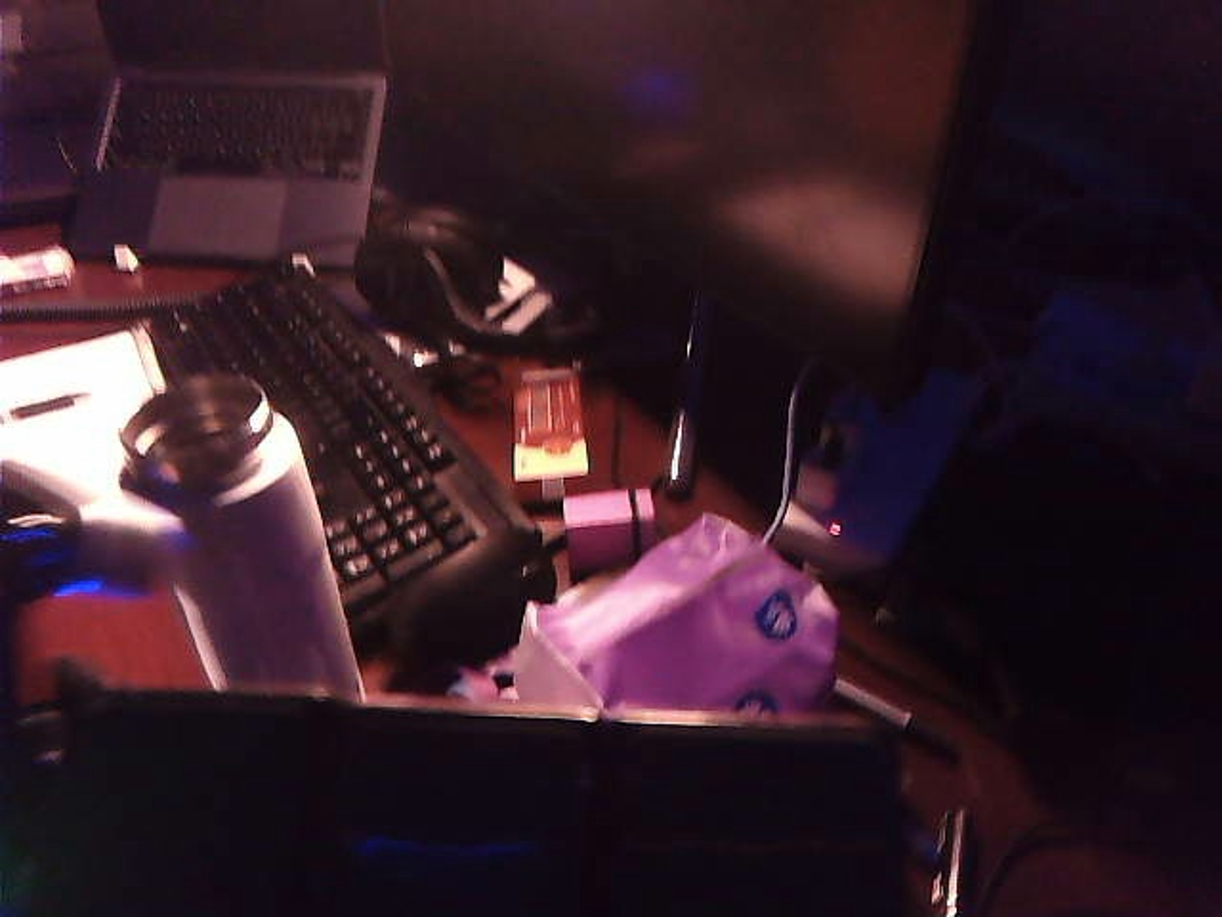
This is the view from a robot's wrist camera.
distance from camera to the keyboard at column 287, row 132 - 91cm
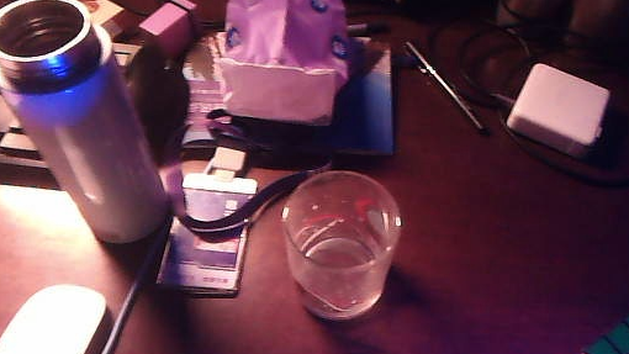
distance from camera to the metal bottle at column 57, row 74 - 31cm
